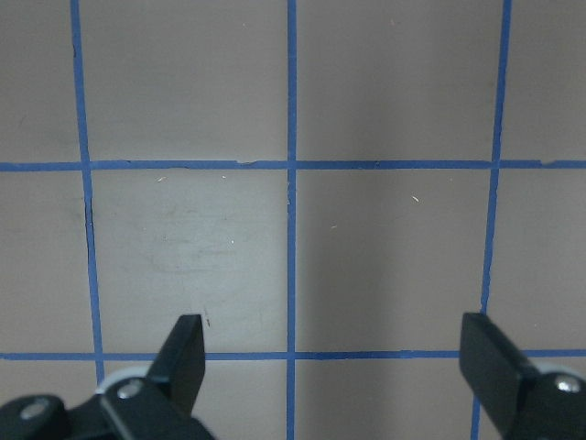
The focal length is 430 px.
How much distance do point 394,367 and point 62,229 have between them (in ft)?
1.452

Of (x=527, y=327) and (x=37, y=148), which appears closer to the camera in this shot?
(x=37, y=148)

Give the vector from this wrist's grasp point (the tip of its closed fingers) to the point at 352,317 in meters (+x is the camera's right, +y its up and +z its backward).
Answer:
(0.053, -0.085, -0.377)

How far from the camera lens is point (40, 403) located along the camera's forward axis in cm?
9.3

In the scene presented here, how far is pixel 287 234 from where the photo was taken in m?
0.518

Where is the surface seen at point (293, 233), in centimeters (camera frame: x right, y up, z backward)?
(-0.8, -1.8, -51.8)

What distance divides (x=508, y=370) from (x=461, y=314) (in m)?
0.460

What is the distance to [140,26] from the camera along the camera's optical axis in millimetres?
479

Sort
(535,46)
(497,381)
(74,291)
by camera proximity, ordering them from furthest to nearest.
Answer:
(74,291) → (535,46) → (497,381)

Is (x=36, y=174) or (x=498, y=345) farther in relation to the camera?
(x=36, y=174)

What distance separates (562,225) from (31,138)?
2.102 ft

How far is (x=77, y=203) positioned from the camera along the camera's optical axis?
50.8cm

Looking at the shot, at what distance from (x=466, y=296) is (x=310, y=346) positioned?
20.5cm

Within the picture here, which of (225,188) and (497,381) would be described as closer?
(497,381)

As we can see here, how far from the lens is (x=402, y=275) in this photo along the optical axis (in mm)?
528

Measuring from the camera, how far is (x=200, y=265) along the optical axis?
0.523 meters

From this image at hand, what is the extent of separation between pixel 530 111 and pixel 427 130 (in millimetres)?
123

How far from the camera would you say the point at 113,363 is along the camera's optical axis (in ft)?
1.772

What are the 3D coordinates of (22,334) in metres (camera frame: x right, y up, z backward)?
(-0.347, -0.144, -0.532)

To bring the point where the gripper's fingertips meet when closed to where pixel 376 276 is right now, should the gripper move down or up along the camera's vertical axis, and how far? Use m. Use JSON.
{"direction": "down", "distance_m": 0.033}

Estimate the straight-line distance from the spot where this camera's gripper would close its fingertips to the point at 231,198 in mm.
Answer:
369

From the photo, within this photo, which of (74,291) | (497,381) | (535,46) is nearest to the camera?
(497,381)

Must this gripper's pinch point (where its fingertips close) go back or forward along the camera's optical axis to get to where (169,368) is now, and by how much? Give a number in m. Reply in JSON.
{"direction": "back", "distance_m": 0.050}

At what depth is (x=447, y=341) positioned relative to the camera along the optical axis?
1.782 feet

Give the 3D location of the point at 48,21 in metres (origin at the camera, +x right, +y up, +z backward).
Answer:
(-0.282, 0.220, -0.477)

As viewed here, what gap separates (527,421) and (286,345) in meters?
0.477

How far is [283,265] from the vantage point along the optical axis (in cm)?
52.4
